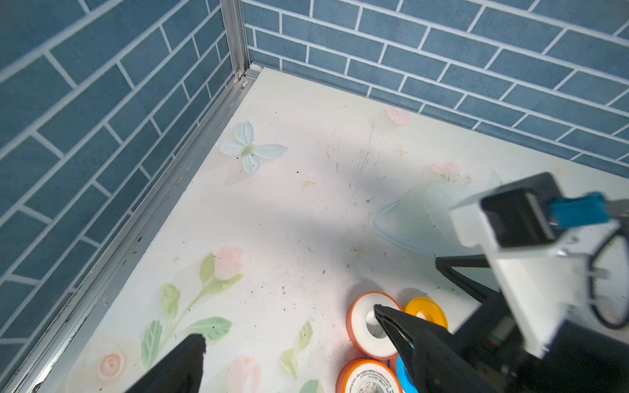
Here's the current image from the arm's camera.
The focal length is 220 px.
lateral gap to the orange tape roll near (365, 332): right by 7.1 centimeters
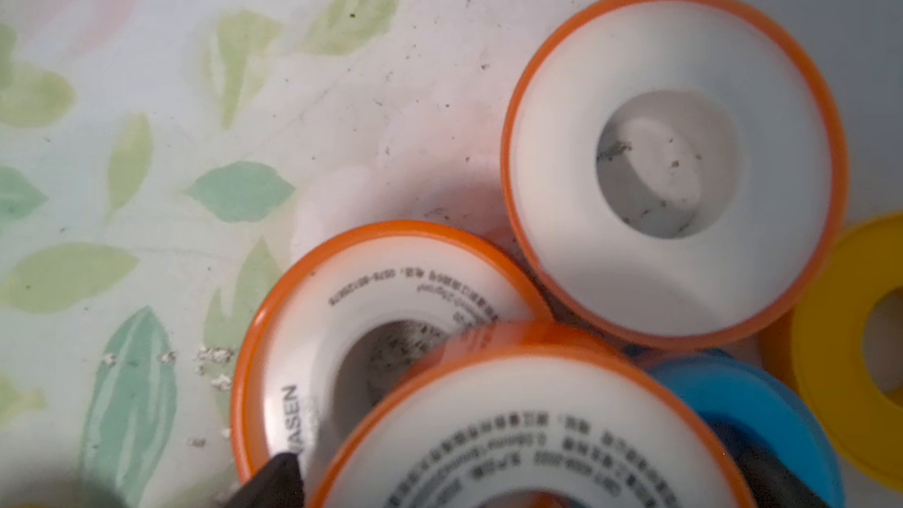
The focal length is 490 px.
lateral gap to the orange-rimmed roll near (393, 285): left by 2.4 centimeters
